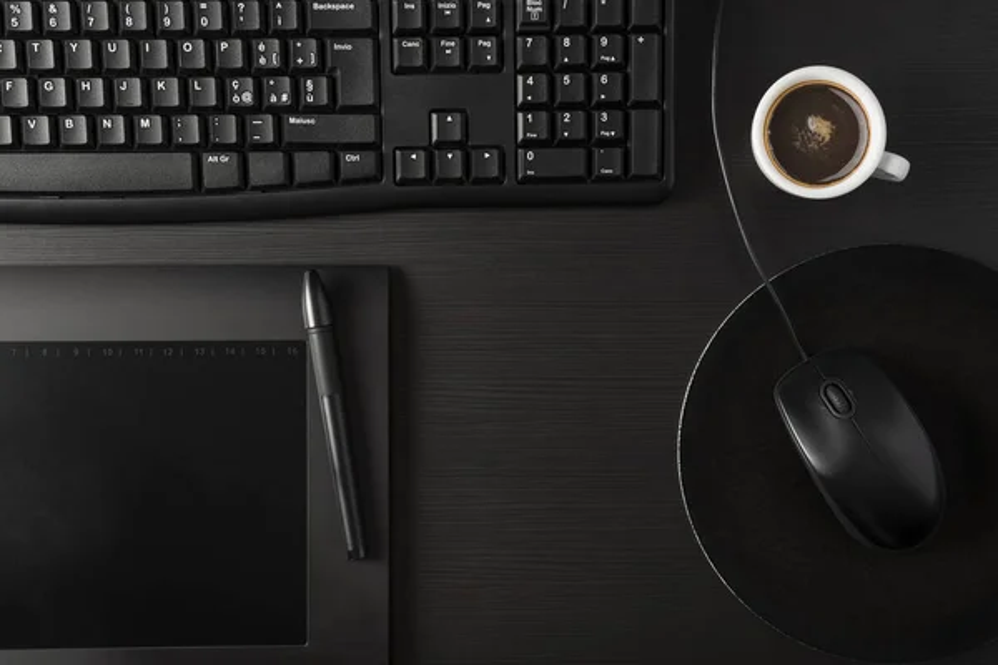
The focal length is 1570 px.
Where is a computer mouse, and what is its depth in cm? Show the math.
Pixel: (864, 449)
Edges: (807, 359), (922, 542)
Size in pixels = √((922 - 807)² + (542 - 359)²) = 216 px
Physical size ≈ 10.5 cm
Distance from the camera = focal length × physical size / size in pixels = 1570 × 10.5 / 216 = 76.3 cm
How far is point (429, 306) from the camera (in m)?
0.835
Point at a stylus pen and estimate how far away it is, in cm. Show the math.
Pixel: (331, 404)
Edges: (311, 271), (358, 557)
Size in pixels = √((358 - 311)² + (557 - 271)²) = 290 px
Physical size ≈ 15.1 cm
Distance from the camera = focal length × physical size / size in pixels = 1570 × 15.1 / 290 = 81.7 cm
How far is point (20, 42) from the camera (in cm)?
78.7
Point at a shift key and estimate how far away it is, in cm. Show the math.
Pixel: (328, 130)
Edges: (281, 130), (376, 130)
Size in pixels = 376 - 281 = 95 px
Physical size ≈ 4.8 cm
Distance from the camera = focal length × physical size / size in pixels = 1570 × 4.8 / 95 = 79.3 cm
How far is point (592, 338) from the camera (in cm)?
83.3
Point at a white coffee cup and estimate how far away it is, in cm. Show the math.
Pixel: (872, 125)
Edges: (757, 108), (910, 167)
Size in pixels = √((910 - 757)² + (167 - 108)²) = 164 px
Physical size ≈ 8.3 cm
Distance from the camera = focal length × physical size / size in pixels = 1570 × 8.3 / 164 = 79.5 cm
